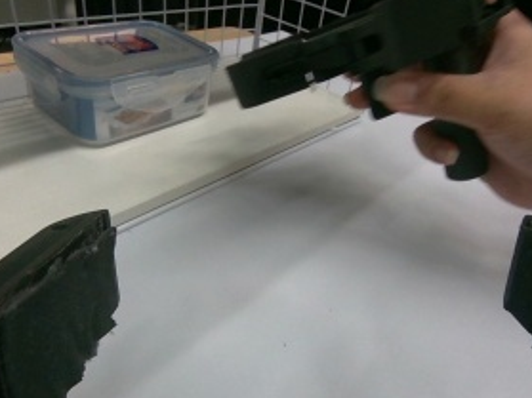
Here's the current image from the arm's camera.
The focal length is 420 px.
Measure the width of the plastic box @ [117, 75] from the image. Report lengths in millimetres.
126
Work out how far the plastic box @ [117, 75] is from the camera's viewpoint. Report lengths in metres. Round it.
0.26
